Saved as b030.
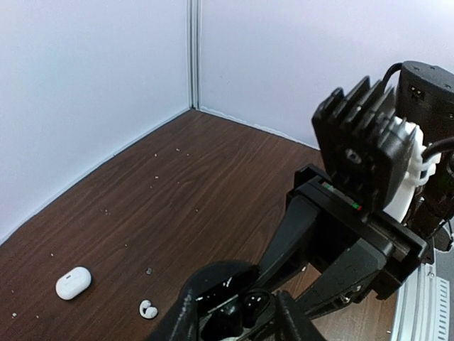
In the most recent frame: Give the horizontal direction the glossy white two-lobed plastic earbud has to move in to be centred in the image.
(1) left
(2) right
(2)
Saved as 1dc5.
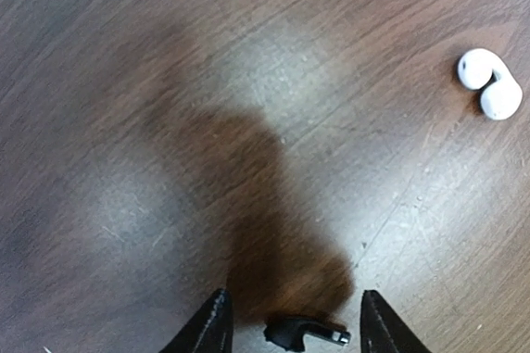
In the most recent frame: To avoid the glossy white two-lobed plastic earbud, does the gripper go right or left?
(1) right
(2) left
(2)
